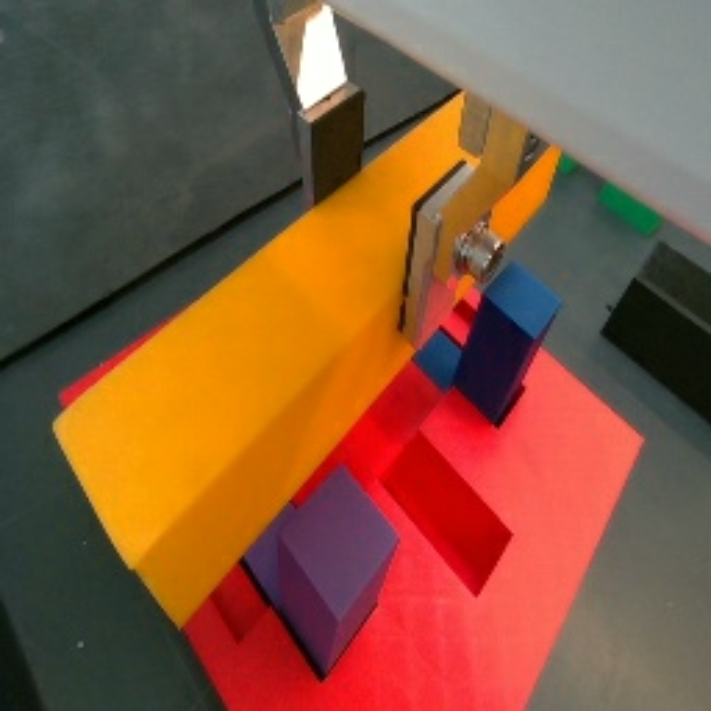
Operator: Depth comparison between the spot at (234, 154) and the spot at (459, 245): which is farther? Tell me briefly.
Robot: the spot at (234, 154)
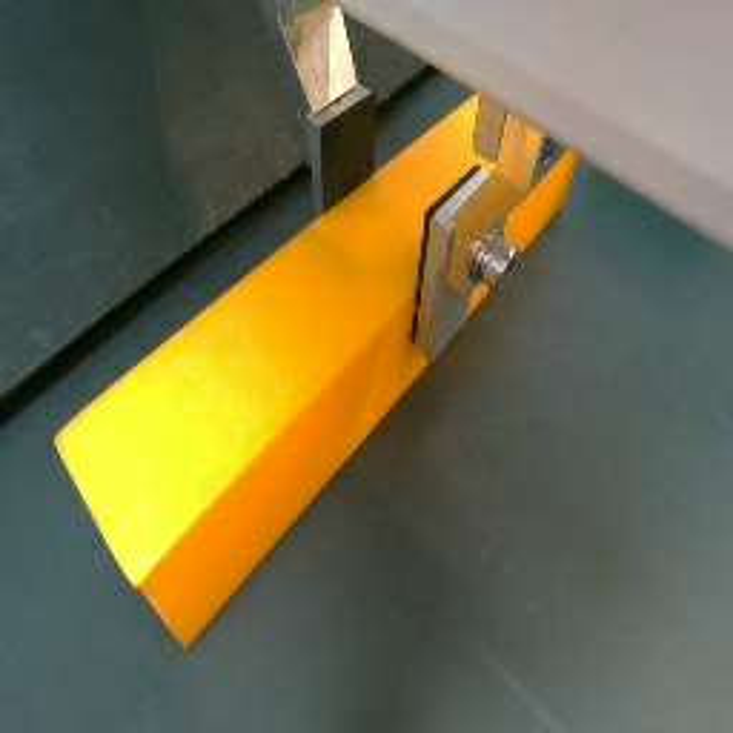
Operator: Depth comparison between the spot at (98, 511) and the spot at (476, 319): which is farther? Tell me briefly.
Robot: the spot at (476, 319)
